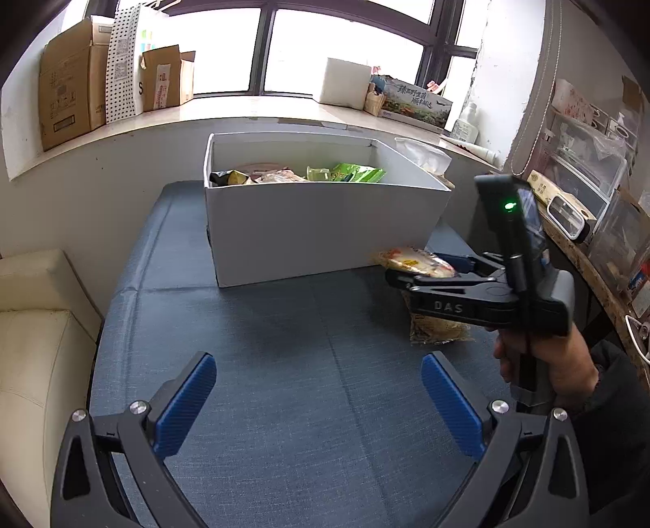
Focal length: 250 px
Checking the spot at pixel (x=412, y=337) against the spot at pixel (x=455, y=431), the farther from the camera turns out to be the spot at pixel (x=412, y=337).
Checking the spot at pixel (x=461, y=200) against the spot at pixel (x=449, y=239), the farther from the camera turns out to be the spot at pixel (x=461, y=200).
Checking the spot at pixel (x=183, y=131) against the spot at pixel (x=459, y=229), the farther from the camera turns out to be the spot at pixel (x=459, y=229).
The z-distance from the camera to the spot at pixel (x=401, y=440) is 0.177 metres.
